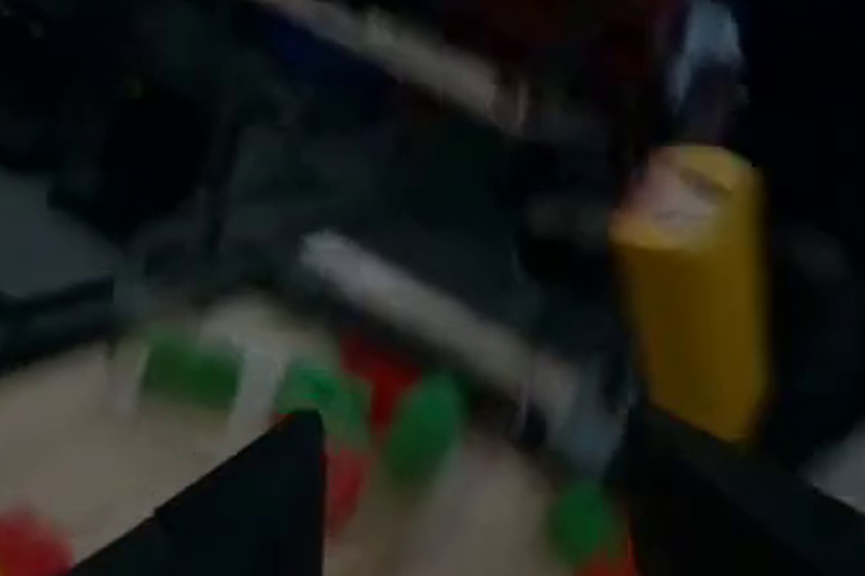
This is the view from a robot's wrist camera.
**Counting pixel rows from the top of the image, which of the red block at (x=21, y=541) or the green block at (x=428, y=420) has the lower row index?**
the green block

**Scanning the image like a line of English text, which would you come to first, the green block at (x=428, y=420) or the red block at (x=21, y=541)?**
the red block

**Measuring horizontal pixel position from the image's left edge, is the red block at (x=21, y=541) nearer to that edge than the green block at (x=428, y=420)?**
yes

